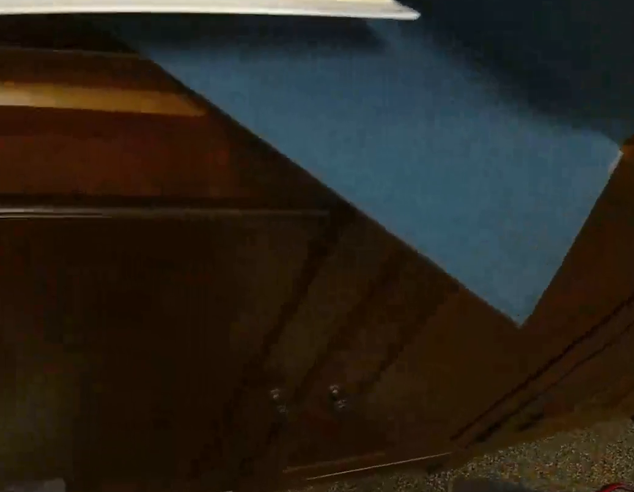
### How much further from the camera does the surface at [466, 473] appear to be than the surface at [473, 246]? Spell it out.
eighty-four centimetres

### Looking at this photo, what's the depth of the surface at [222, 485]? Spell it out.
seventy-five centimetres

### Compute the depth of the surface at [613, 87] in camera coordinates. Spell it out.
twenty-nine centimetres

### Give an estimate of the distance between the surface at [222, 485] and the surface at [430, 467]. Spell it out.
forty-five centimetres

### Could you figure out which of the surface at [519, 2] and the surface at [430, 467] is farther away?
the surface at [430, 467]

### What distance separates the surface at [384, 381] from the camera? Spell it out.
sixty-one centimetres

